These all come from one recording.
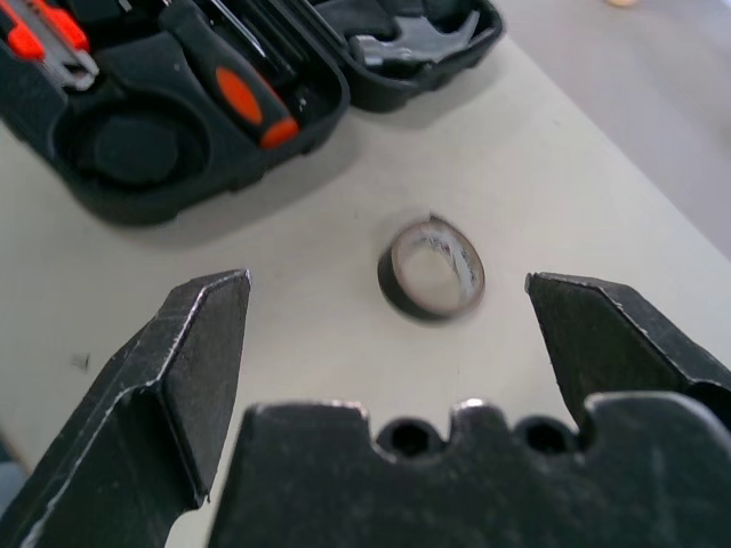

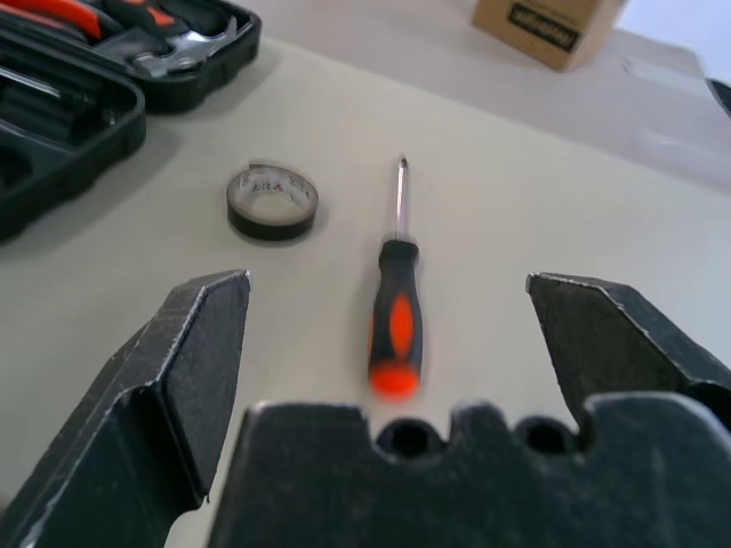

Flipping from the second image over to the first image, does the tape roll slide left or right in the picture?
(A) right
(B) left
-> (A)
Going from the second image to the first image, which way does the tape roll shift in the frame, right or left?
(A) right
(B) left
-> (A)
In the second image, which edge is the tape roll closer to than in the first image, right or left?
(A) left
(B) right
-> (A)
